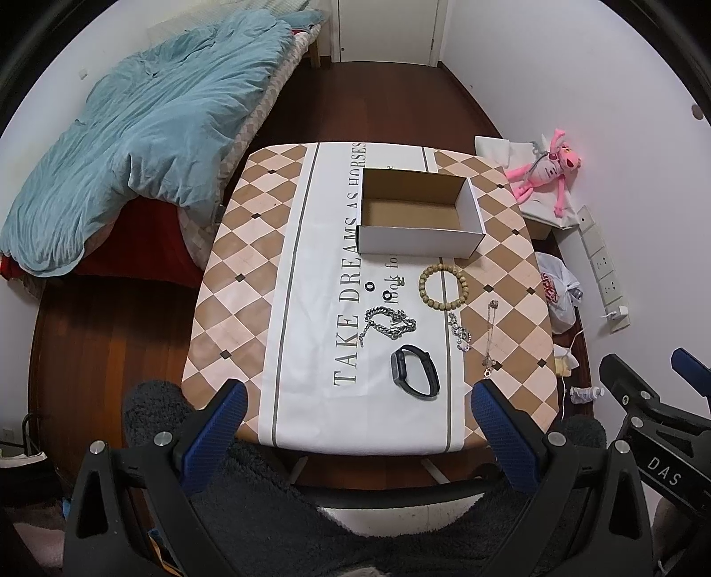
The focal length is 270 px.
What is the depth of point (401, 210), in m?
0.440
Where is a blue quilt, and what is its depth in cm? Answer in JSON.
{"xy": [156, 127], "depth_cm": 34.4}
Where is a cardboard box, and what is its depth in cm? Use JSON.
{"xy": [413, 213], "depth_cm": 43.8}
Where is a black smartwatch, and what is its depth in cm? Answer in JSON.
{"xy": [398, 357], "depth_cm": 32.9}
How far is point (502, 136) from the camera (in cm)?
112.2
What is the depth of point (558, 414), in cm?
67.3
